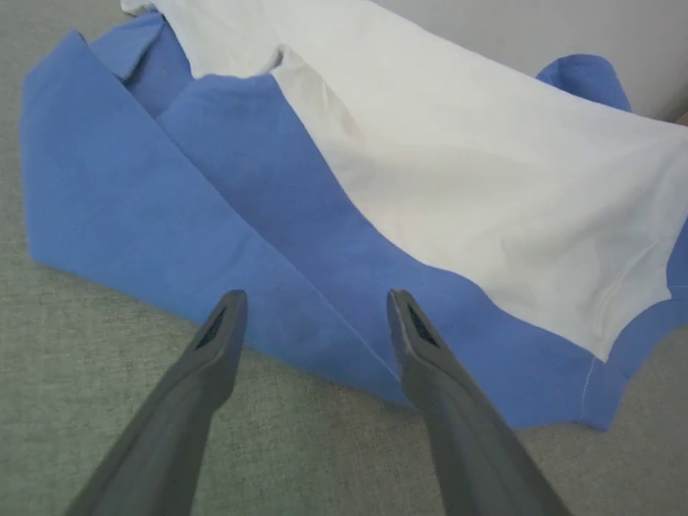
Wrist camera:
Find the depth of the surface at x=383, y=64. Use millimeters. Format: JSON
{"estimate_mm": 240}
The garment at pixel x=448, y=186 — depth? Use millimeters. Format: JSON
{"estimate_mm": 196}
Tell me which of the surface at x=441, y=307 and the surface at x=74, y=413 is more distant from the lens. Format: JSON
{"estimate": "surface at x=441, y=307"}
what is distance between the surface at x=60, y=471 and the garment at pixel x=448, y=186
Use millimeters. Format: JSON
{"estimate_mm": 196}
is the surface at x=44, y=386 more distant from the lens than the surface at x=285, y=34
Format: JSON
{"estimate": false}
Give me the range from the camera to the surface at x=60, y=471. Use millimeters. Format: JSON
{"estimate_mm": 93}
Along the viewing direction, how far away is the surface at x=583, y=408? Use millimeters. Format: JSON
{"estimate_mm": 160}
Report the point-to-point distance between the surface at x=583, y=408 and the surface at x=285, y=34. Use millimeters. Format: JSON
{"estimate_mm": 266}
